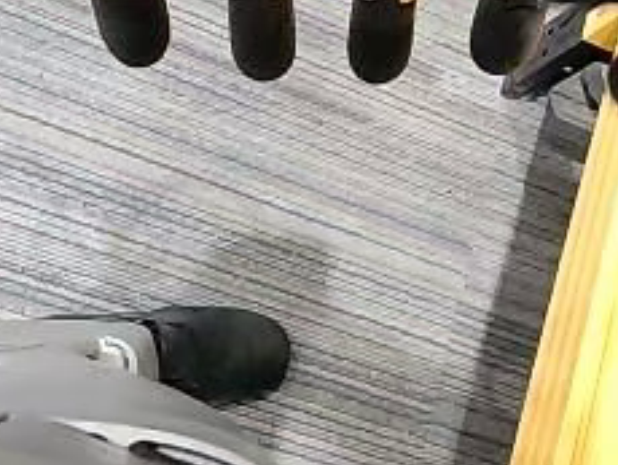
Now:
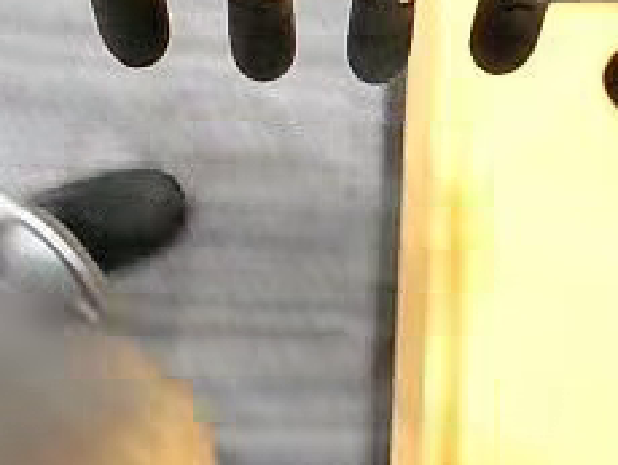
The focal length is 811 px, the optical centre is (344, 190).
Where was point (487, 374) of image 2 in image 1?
out of view
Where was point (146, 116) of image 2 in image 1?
[267, 268]
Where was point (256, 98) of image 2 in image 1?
[370, 274]
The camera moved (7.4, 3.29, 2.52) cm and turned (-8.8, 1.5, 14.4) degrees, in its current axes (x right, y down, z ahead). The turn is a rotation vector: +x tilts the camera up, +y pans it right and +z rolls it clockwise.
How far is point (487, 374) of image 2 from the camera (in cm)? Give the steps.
Match in image 1: out of view, so can't triangulate
Depth ≈ 41.3 cm
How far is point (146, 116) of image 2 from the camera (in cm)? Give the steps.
Match in image 1: (267, 268)
Lens distortion: small
Corrected for the turn = (267, 268) rotated by (8.8, -1.5, -14.4) degrees = (252, 164)
Disparity in x = 252 - 146 = 106 px
Pixels from centre = 252 - 344 = -92 px
Depth = (focal length * move right - pixels from centre * move ahead) / disparity = (811 * 7.4 - (-92) * 2.52) / 106 = (6001.4 - (-231.84)) / 106 = 6233.24 / 106 = 58.8 cm
